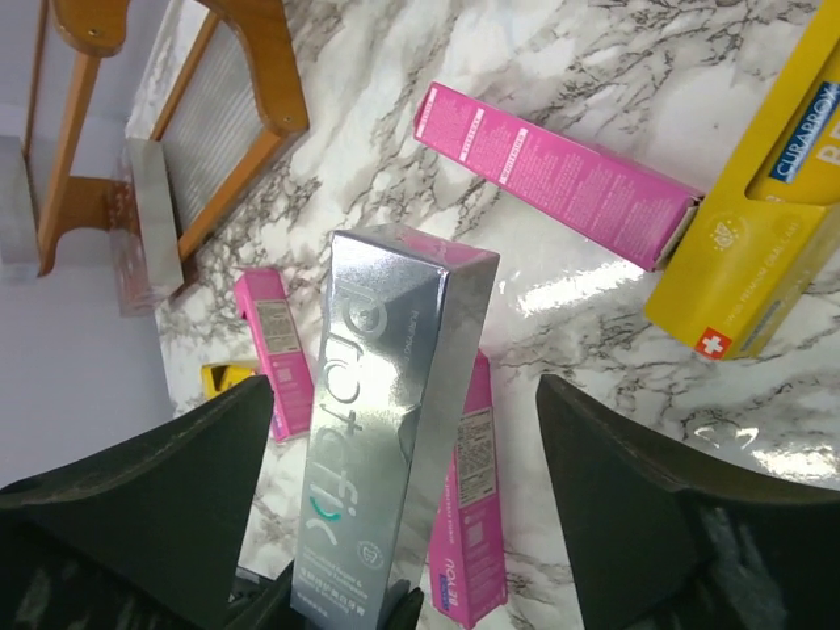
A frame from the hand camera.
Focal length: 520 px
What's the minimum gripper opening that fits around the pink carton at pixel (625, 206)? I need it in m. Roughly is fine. I'd put it at 0.03 meters.
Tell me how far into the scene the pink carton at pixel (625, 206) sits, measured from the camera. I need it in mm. It's 207 millimeters away.
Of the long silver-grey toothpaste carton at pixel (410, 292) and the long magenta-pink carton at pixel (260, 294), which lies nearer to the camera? The closer one is the long silver-grey toothpaste carton.
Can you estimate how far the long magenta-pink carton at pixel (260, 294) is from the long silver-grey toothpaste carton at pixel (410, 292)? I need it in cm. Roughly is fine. My estimate is 36 centimeters.
